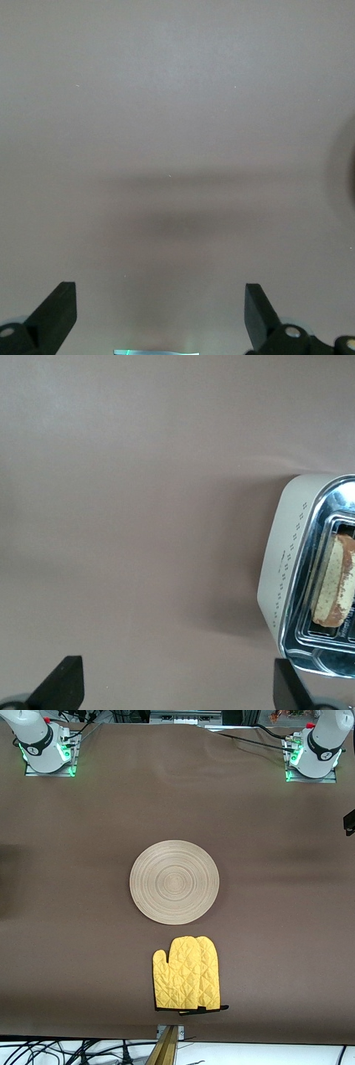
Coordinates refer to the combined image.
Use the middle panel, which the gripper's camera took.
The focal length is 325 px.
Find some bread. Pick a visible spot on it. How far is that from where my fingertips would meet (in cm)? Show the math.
Where the fingertips would meet: pixel (182, 665), depth ≈ 16.4 cm
Bread: pixel (337, 580), depth ≈ 33.9 cm
Ahead = object depth − fingertip depth = 33.9 − 16.4 = 17.5 cm
Right of the fingertips ≈ 15.1 cm
Down from the fingertips ≈ -2.5 cm
Total distance = √(ahead² + right² + down²) = √(17.5² + 15.1² + (-2.5)²) = 23.2 cm
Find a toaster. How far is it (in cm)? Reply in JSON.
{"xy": [293, 563], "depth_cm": 39.0}
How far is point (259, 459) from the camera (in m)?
0.519
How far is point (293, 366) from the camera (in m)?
0.489
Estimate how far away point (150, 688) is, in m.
0.611
